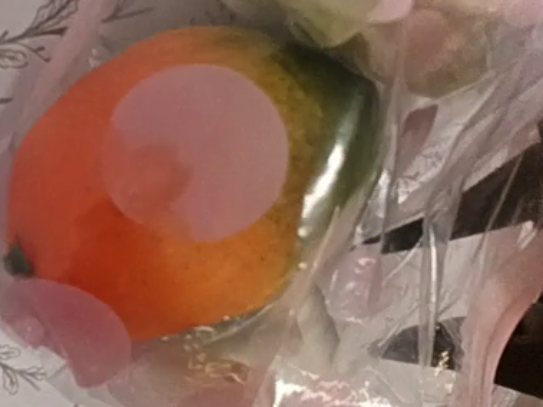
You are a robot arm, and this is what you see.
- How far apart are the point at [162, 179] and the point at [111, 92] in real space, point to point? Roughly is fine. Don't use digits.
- Nineteen millimetres.
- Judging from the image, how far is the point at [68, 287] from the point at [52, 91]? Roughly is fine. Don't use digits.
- Sixty-one millimetres.
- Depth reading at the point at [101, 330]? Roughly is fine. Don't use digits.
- Seventy-eight millimetres.
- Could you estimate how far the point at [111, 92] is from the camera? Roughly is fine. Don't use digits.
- Seventy-nine millimetres.
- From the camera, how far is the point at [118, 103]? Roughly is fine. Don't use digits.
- Seventy-eight millimetres.
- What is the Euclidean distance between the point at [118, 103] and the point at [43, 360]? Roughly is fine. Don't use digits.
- Eighty-four millimetres.
